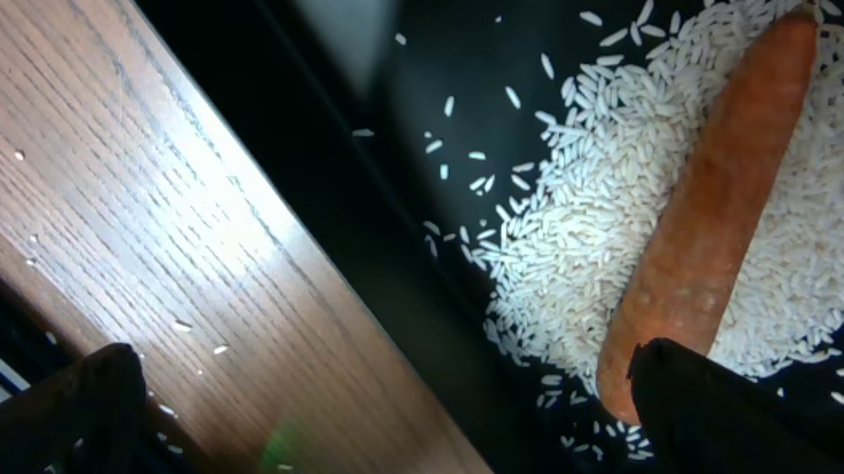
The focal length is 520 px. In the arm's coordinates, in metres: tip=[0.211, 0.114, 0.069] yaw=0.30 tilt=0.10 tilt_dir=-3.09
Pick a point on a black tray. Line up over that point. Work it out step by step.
Black tray: at (346, 74)
Spot straight below the gripper: (406, 187)
Gap right in the image ≈ -0.019 m
Gap up in the image ≈ 0.036 m
Image right, in the arm's axes = (cos(yaw), sin(yaw)) = (cos(0.30), sin(0.30)) = (0.955, 0.296)
Image up, in the arm's axes = (-sin(yaw), cos(yaw)) = (-0.296, 0.955)
Move = gap right · image right + gap up · image up = -0.019 · (0.955, 0.296) + 0.036 · (-0.296, 0.955) = (-0.029, 0.029) m
Goal = tip + move = (0.211, 0.114) + (-0.029, 0.029) = (0.182, 0.143) m
Distance to move = √((-0.029)² + 0.029²) = 0.041 m
Lined up to begin with (within 0.02 m)? 0.041 ≥ 0.02, so no
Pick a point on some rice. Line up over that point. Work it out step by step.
Rice: at (828, 194)
Spot straight below the gripper: (406, 187)
Gap right in the image ≈ 0.124 m
Gap up in the image ≈ 0.007 m
Image right, in the arm's axes = (cos(yaw), sin(yaw)) = (cos(0.30), sin(0.30)) = (0.955, 0.296)
Image up, in the arm's axes = (-sin(yaw), cos(yaw)) = (-0.296, 0.955)
Move = gap right · image right + gap up · image up = 0.124 · (0.955, 0.296) + 0.007 · (-0.296, 0.955) = (0.116, 0.043) m
Goal = tip + move = (0.211, 0.114) + (0.116, 0.043) = (0.327, 0.157) m
Distance to move = √(0.116² + 0.043²) = 0.124 m
Lined up to begin with (within 0.02 m)? 0.124 ≥ 0.02, so no
